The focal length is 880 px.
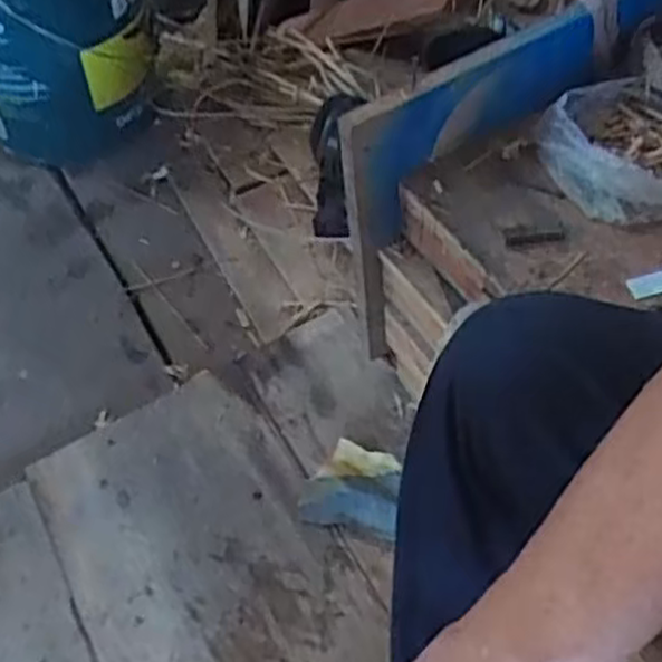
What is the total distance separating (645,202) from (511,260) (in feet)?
0.39

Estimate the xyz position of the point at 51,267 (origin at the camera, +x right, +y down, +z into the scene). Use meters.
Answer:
(-0.355, -0.083, 1.151)

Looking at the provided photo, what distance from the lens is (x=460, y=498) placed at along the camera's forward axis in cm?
48.9

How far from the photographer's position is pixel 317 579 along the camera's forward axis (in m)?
0.86

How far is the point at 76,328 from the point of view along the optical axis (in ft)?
3.58

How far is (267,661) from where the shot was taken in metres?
0.82

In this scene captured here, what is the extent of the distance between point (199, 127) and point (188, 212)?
0.14 meters

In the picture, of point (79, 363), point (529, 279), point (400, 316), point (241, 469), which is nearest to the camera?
point (529, 279)

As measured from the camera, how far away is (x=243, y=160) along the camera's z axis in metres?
1.20

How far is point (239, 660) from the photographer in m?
0.83

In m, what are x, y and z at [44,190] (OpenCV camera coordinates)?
(-0.401, -0.199, 1.256)

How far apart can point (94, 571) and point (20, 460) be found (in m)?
0.17

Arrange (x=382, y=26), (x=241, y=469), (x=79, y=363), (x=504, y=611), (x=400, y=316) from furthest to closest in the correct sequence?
(x=382, y=26) > (x=79, y=363) > (x=241, y=469) > (x=400, y=316) > (x=504, y=611)

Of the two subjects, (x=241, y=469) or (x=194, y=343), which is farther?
(x=194, y=343)

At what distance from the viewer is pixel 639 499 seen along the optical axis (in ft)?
1.05

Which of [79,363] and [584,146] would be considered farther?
[79,363]

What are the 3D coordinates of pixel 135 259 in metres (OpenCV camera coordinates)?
(-0.252, -0.094, 1.158)

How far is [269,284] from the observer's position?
3.612 feet

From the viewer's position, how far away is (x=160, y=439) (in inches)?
38.17

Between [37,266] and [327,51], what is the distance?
0.48 metres

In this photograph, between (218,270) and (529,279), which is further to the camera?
(218,270)

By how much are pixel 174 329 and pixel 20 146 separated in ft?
1.33

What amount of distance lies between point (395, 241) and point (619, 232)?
0.20 metres
